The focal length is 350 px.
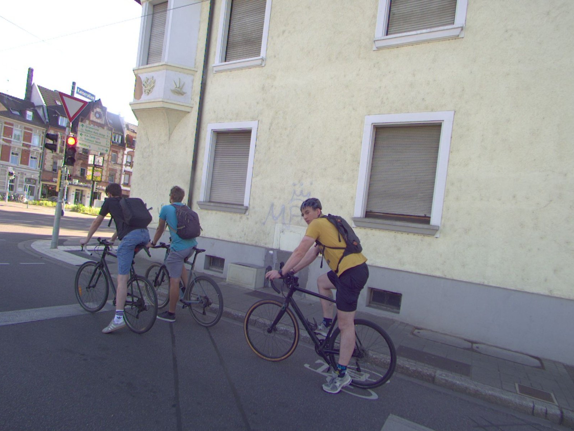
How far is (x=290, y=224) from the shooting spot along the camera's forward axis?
7576mm

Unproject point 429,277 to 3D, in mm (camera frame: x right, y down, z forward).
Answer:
(2430, 1019, 6155)

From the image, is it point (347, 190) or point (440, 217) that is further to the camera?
point (347, 190)

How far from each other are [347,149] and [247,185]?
2.42 meters

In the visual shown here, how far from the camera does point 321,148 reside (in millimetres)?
7354

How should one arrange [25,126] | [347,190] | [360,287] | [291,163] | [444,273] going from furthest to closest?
1. [25,126]
2. [291,163]
3. [347,190]
4. [444,273]
5. [360,287]

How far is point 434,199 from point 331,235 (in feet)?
11.2

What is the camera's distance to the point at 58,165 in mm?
55128

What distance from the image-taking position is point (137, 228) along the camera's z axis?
4.31 metres

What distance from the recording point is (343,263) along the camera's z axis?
3.57 meters

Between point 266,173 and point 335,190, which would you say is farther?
point 266,173

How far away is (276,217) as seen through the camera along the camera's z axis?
7761mm

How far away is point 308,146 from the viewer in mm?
7497

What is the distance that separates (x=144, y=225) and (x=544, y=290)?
5.83 metres

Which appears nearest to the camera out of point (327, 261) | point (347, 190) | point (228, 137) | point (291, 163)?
point (327, 261)

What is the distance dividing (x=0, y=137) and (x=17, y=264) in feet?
179

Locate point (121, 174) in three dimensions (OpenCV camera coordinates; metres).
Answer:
(-31.01, -7.47, 64.96)

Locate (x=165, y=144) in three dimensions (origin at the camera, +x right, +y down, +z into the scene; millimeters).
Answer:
(-3321, -1851, 9558)

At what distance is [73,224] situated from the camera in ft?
64.3

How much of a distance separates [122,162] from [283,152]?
65.4 meters

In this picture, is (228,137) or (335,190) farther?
(228,137)

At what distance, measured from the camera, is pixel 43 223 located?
17379 mm

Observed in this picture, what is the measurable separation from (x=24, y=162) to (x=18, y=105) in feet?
29.7
